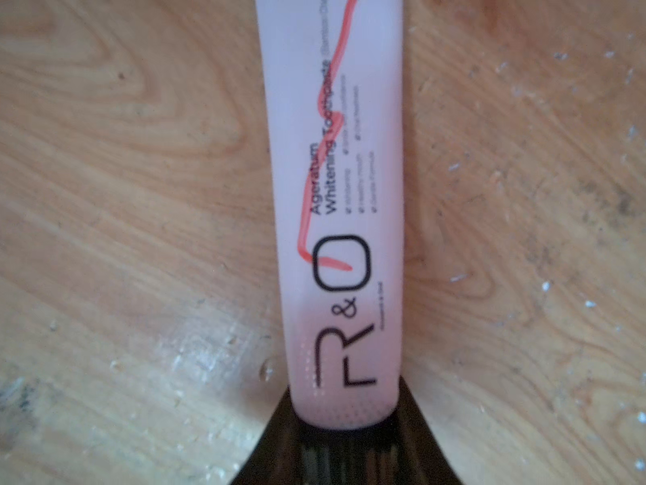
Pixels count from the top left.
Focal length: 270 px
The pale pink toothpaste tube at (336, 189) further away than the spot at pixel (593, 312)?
nope
